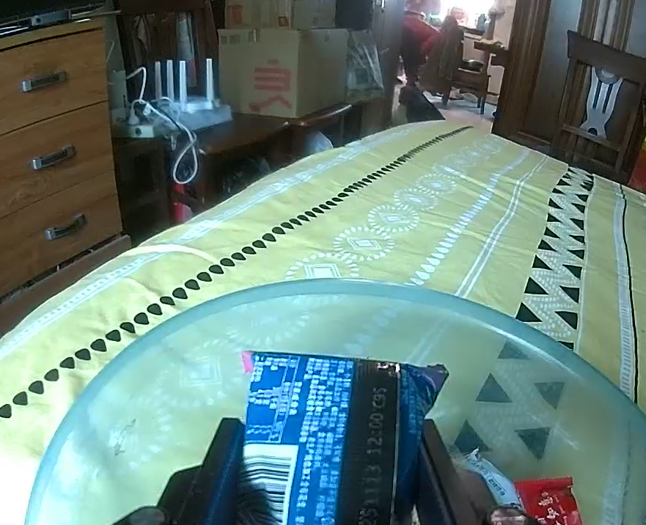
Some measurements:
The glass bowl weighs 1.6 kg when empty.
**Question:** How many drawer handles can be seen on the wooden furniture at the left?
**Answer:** Three drawer handles can be seen.

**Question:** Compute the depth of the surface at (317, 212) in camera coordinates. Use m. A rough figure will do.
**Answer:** 0.62 m

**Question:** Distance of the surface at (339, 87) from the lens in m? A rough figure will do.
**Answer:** 1.71 m

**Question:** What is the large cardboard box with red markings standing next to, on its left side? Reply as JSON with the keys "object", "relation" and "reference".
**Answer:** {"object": "cardboard box", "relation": "next to", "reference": "white router with antennas"}

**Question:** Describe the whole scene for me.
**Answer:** A gripper is holding a shiny packet over a clear glass bowl with a few other wrapped items in it, and the bowl rests on a surface covered with patterned fabric. Behind it are a chest of drawers, a router, cardboard boxes and wooden chairs. An open doorway at the back leads to a brighter room.

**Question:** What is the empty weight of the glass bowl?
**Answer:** 1.6 kg

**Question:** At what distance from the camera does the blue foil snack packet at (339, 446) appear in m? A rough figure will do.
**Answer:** 0.09 m

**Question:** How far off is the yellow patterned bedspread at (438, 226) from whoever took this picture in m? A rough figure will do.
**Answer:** 0.64 m

